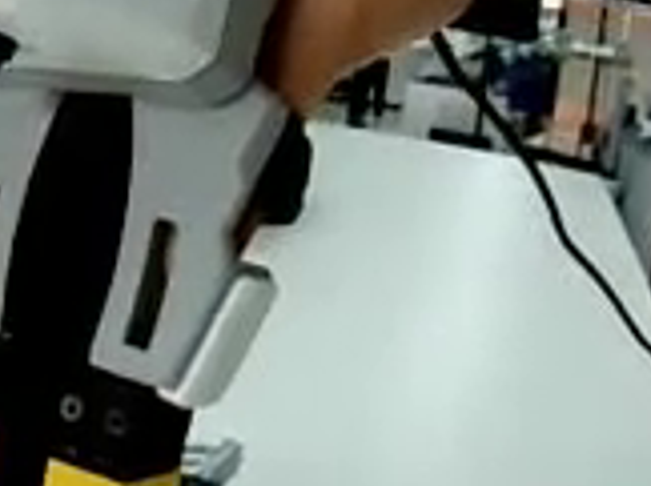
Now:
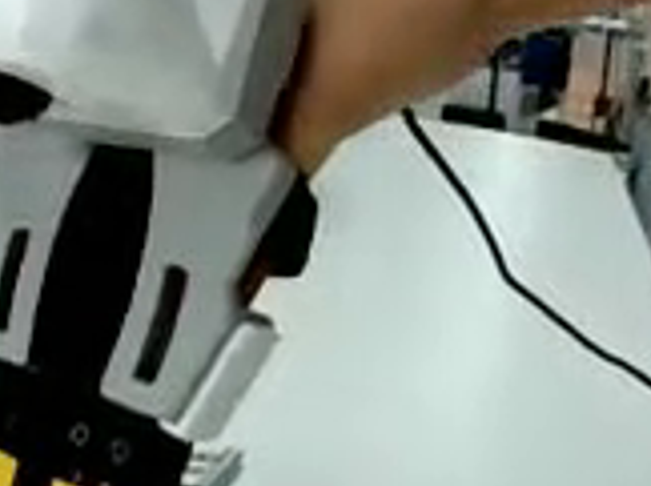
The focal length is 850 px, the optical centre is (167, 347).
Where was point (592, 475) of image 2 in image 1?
[591, 479]
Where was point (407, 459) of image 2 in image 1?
[405, 460]
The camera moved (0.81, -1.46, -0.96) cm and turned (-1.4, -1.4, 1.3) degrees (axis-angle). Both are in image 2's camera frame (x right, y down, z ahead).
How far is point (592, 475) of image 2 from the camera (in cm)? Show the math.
Same point in image 1: (591, 479)
Lens distortion: too large to triangulate
Estimated depth ≈ 43.7 cm
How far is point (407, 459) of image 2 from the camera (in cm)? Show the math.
Same point in image 1: (405, 460)
Lens distortion: too large to triangulate
Estimated depth ≈ 44.8 cm
